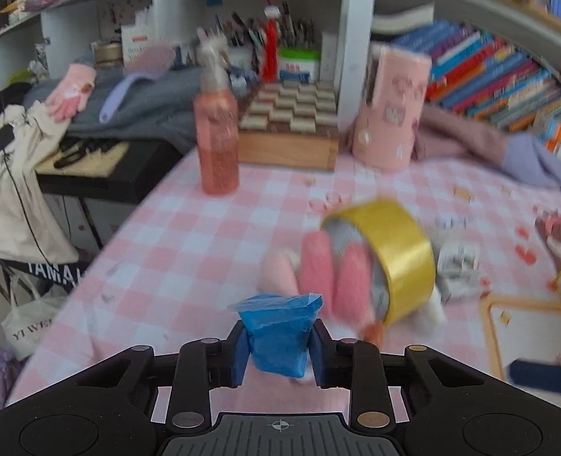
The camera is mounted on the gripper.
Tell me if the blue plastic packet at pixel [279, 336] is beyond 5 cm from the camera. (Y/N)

Y

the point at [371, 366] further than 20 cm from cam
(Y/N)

N

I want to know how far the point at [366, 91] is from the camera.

~37 cm

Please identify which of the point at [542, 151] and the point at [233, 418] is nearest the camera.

the point at [233, 418]

